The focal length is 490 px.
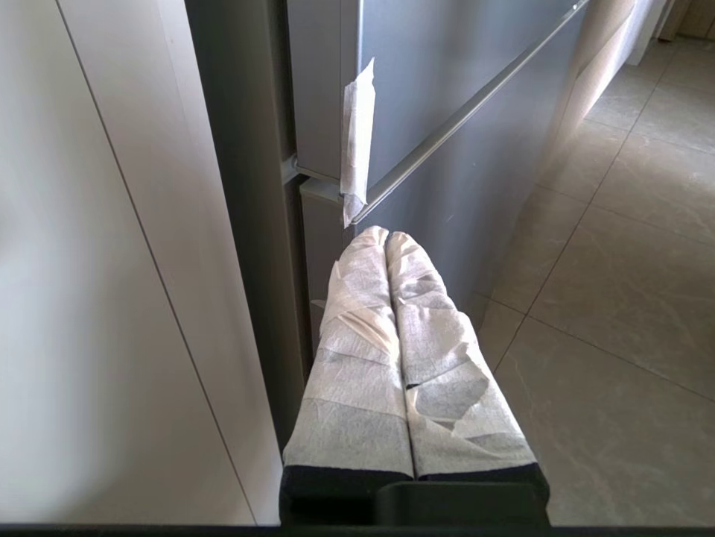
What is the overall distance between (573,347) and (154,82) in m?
1.193

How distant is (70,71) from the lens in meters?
0.208

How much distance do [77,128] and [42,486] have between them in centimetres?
22.0

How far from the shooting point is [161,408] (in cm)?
36.4

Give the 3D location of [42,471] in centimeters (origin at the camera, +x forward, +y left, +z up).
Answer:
(28.6, 19.1, -12.3)

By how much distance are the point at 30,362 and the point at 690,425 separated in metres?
1.246

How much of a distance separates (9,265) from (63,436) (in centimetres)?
12.6

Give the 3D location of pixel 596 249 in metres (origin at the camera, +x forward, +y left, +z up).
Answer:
(1.457, -0.700, 0.056)

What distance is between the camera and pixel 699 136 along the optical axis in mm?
1876

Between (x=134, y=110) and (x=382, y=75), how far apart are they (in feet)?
0.476

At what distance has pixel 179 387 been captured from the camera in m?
0.372

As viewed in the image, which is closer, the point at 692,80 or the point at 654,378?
the point at 654,378

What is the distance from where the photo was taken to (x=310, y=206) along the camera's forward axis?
13.73 inches

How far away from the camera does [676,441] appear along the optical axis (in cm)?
104.7

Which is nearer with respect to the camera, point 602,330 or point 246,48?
point 246,48

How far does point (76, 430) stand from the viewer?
0.298 meters

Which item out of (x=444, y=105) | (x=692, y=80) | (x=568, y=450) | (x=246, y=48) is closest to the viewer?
(x=246, y=48)

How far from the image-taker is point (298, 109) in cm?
30.3

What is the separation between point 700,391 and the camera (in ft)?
3.704

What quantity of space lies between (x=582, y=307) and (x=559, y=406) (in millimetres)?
322

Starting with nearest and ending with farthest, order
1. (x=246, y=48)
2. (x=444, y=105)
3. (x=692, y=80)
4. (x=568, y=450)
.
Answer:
(x=246, y=48)
(x=444, y=105)
(x=568, y=450)
(x=692, y=80)

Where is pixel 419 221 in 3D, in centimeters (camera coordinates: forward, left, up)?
(46.6, -5.8, 4.4)
